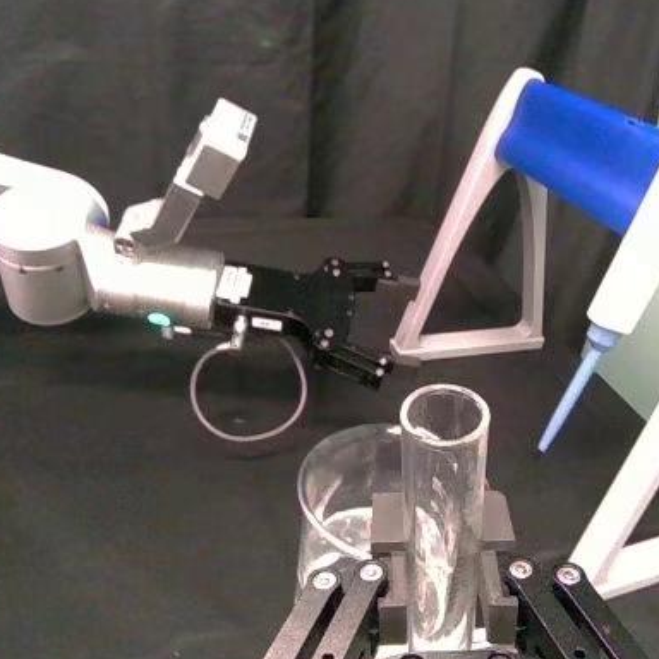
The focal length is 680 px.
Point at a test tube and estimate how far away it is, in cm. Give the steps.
Location: (441, 520)
Edge pixels: (404, 518), (483, 518)
Size in pixels = 483 - 404 = 79 px
Actual size ≈ 1.6 cm
Distance from the camera = focal length × actual size / size in pixels = 680 × 1.6 / 79 = 13.8 cm
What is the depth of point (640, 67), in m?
0.936
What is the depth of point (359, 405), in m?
0.578
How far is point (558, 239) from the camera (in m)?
1.034
